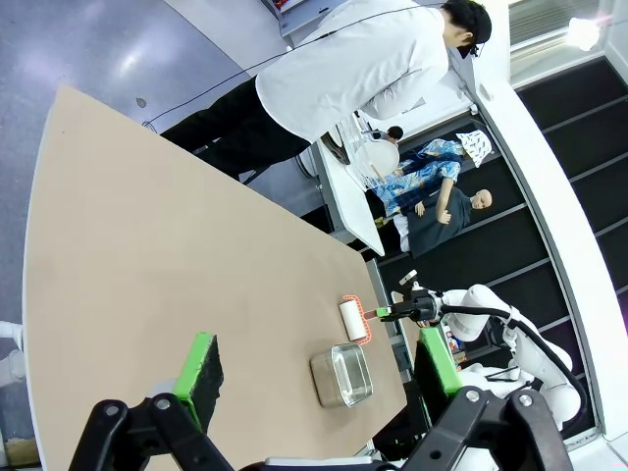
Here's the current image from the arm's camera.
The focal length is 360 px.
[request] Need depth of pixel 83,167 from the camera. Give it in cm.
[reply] 36.1 cm, roughly.
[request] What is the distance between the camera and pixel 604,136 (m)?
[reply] Approximately 2.437 m.
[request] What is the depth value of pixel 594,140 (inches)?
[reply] It's 98.3 in away.
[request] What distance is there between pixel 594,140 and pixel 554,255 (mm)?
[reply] It's about 1185 mm.
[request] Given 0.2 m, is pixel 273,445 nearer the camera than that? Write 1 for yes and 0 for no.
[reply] 0
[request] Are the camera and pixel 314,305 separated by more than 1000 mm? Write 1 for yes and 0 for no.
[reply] 0
